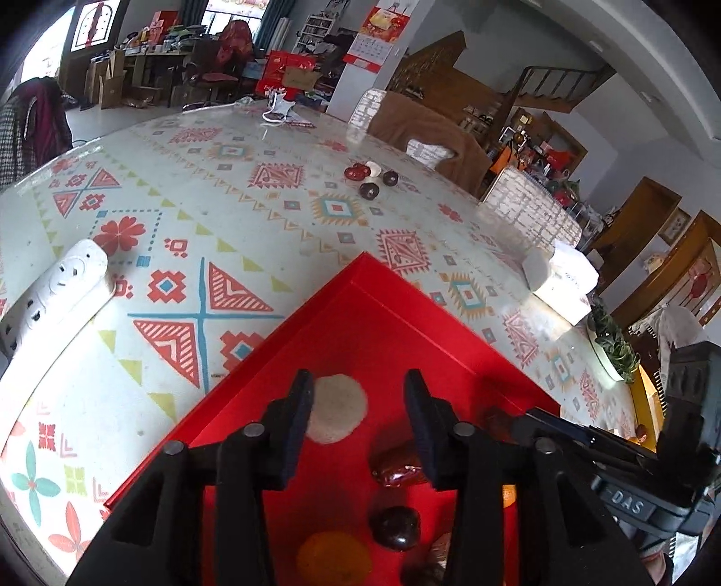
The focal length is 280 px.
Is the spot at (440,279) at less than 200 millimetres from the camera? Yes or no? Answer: no
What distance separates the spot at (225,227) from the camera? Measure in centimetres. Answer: It's roughly 22.2 centimetres from the lens.
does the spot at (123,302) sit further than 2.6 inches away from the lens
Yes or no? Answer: yes
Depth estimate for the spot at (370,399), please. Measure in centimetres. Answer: Looks like 17.4 centimetres.
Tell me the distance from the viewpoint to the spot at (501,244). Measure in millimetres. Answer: I'd estimate 479 millimetres.
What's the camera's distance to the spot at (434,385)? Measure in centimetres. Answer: 20.2 centimetres or so.
